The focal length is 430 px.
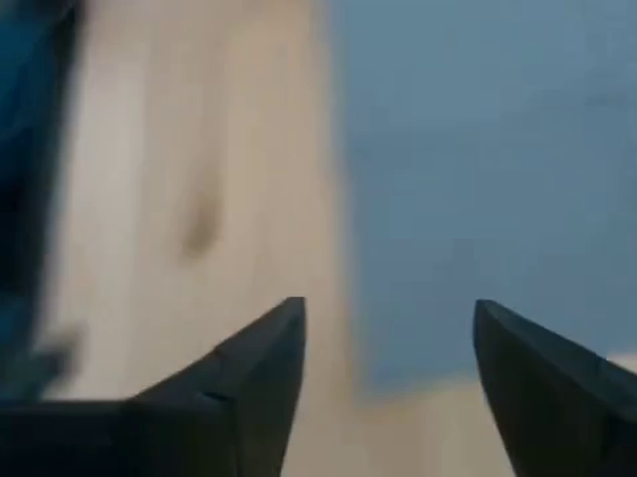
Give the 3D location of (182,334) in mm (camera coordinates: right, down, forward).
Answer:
(-62, 45, 205)

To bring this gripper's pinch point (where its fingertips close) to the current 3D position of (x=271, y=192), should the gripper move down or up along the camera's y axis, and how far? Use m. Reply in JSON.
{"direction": "up", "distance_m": 0.041}

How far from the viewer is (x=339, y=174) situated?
8.03 inches

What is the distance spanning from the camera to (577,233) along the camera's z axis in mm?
170

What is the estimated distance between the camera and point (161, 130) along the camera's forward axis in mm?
236

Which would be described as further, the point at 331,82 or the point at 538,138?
the point at 331,82

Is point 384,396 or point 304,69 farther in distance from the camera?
point 304,69

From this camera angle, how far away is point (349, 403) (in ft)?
0.59

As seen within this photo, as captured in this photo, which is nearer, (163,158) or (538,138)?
(538,138)

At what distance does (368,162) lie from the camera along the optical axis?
20.2 centimetres

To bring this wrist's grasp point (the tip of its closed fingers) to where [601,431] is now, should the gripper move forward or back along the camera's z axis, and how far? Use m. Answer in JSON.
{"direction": "back", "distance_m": 0.050}

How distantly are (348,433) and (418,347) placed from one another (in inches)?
1.80

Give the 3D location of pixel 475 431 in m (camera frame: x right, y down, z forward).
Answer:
(0.062, 0.076, 0.164)

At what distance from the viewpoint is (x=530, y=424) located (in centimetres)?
7.6

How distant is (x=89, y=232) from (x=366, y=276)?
0.481 ft

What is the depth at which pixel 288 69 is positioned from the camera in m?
0.23

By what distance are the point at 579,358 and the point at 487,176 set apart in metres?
0.13

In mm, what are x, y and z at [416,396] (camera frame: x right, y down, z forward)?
(40, 65, 173)

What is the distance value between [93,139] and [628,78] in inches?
10.57

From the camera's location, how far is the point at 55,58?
26.9 centimetres

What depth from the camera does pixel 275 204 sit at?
0.21 metres

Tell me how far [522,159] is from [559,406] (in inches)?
5.56

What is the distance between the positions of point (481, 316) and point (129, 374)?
172 millimetres

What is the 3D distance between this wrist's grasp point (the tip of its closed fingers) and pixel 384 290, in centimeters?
7.9

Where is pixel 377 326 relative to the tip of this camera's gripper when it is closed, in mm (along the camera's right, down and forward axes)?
(6, 19, 75)
